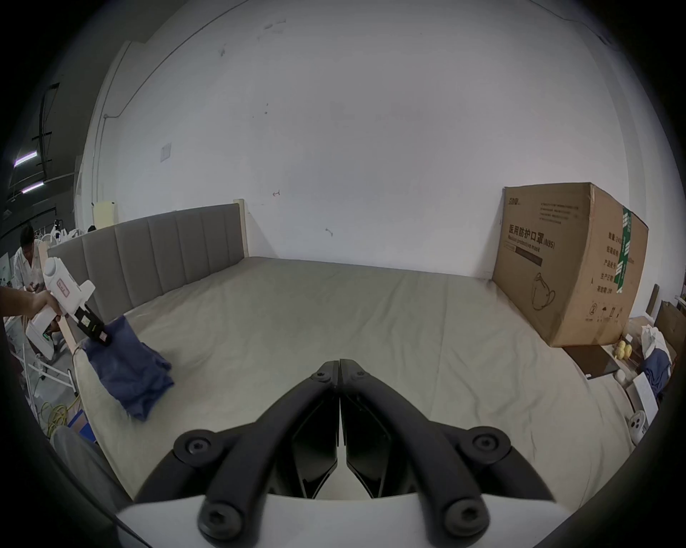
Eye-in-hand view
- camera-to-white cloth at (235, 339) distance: 46.3cm
